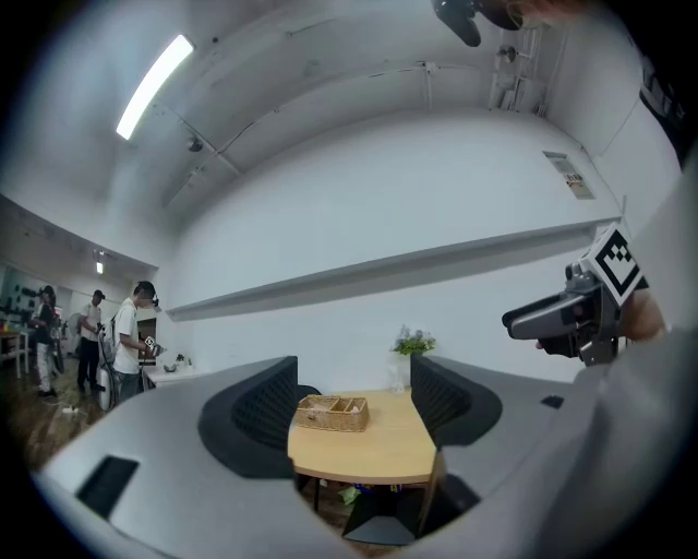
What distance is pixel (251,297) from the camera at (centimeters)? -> roughly 130.7 centimeters
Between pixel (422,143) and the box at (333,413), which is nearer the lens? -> the box at (333,413)
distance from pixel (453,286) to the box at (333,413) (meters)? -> roughly 0.891 meters
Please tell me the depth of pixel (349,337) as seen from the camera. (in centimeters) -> roughly 97.6 centimeters
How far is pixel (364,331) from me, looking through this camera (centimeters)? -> roughly 96.3 centimeters
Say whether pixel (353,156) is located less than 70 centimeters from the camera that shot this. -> no
